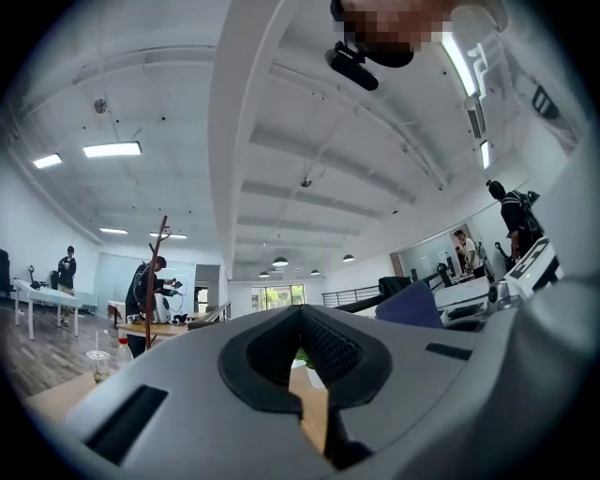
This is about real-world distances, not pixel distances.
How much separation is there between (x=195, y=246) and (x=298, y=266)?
14.540 ft

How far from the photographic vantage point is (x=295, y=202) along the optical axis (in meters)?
3.97

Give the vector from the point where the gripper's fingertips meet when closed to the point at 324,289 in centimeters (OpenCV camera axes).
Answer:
(122.1, 236.0, 627.3)

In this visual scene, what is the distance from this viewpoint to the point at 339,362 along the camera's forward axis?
6.4 centimetres

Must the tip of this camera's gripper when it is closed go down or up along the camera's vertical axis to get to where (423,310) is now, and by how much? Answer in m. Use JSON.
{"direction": "down", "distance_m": 0.023}

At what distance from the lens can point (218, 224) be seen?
1876mm

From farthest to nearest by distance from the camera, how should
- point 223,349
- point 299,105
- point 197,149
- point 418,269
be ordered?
point 418,269 → point 197,149 → point 299,105 → point 223,349

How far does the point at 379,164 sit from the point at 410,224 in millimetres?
3403

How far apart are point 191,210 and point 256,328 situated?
15.667 feet

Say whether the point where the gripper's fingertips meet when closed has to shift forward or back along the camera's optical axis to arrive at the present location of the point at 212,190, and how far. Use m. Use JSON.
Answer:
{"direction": "forward", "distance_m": 1.146}

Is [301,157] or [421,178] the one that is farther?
[421,178]

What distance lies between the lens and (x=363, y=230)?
6.35 meters

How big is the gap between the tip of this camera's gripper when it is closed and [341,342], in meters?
0.05

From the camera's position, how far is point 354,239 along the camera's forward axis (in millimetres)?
6656

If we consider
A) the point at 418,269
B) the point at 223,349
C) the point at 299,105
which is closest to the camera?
the point at 223,349

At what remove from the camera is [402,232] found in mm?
5096

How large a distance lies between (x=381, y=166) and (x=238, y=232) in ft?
16.04

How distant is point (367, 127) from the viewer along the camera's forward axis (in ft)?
6.58

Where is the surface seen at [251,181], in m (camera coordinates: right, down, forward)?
(-1.114, -1.346, 3.165)

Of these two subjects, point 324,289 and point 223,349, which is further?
point 324,289

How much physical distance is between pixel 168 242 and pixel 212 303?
8.413ft

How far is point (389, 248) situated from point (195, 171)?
704.8 centimetres

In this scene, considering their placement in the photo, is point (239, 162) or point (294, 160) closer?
point (239, 162)

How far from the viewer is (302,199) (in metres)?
3.89

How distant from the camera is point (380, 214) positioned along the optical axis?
17.816 feet

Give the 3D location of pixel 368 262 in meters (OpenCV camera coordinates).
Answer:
(3.222, 1.111, 6.082)

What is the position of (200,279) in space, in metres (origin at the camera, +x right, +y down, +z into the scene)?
(-3.285, 1.407, 4.101)
